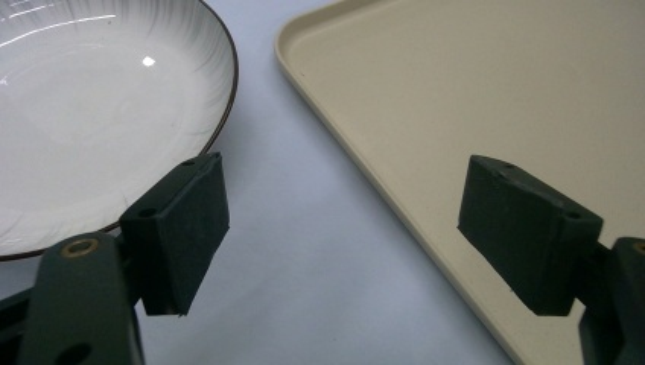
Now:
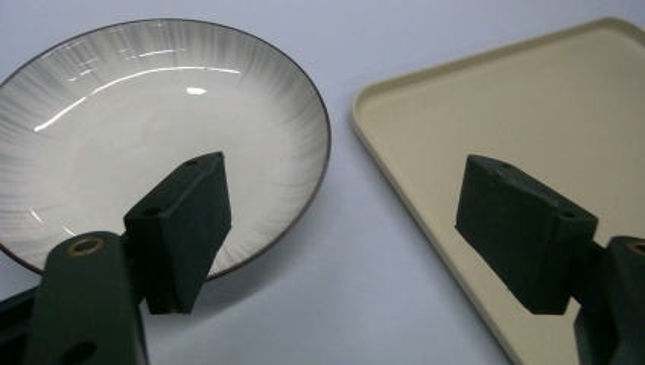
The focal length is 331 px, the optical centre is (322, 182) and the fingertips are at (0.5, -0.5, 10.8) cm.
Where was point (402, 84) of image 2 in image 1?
[334, 15]
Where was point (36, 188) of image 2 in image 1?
out of view
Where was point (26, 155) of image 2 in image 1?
out of view
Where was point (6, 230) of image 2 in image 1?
out of view
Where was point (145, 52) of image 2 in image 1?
[34, 7]
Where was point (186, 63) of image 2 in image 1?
[85, 14]
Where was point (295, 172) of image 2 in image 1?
[207, 118]
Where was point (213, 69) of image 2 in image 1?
[118, 17]
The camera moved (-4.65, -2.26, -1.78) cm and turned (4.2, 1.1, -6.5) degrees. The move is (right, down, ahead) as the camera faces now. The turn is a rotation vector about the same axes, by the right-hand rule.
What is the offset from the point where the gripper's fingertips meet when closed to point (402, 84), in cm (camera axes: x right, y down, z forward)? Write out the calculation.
Same point in image 1: (334, 15)
Lens distortion: small
Without the rotation = (334, 15) rotated by (-4.2, -1.1, 6.5) degrees = (344, 46)
Disparity in x = 344 - 402 = -58 px
Pixels from centre = 344 - 322 = 22 px
Depth = (focal length * move right - pixels from centre * move ahead) / disparity = (331 * (-4.65) - 22 * (-1.78)) / (-58) = (-1539.15 - (-39.16)) / (-58) = -1499.99 / (-58) = 25.9 cm
Right of the camera = (x - centre x) * depth / focal length = (402 - 322) * 25.9 / 331 = 6.3 cm
Down from the camera = (y - centre y) * depth / focal length = (84 - 182) * 25.9 / 331 = -7.7 cm
From the fingertips = (right, down, depth) - fingertips = (6.3, -7.7, 25.9) - (0.5, -0.5, 10.8) = (5.8, -7.2, 15.1) cm
Between the fingers? no
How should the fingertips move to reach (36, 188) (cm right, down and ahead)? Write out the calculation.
Same point in image 1: out of view, so can't triangulate
Depth by eye ≈ 17.3 cm
Right of the camera ≈ -15.1 cm
Down from the camera ≈ 0.3 cm
From the fingertips = (right, down, depth) - fingertips = (-15.1, 0.3, 17.3) - (0.5, -0.5, 10.8) = (-15.6, 0.8, 6.5) cm
Between the fingers? no
